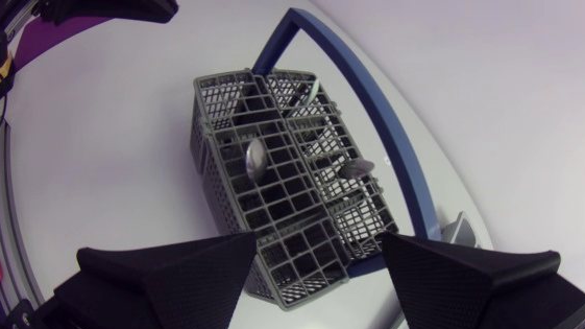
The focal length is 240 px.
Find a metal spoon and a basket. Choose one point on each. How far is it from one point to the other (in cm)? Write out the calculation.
Metal spoon: at (256, 153), depth ≈ 18.3 cm
Basket: at (316, 215), depth ≈ 19.6 cm
Difference in the image plane ≈ 7.0 cm
Depth difference = 19.6 - 18.3 = 1.3 cm
Total distance = √(difference in the image plane² + depth difference²) = √(7.0² + 1.3²) = 7.1 cm
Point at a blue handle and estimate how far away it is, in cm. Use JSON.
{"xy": [297, 20], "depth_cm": 15.6}
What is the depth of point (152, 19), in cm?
9.0
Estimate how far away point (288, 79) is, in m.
0.243
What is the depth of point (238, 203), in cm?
16.2
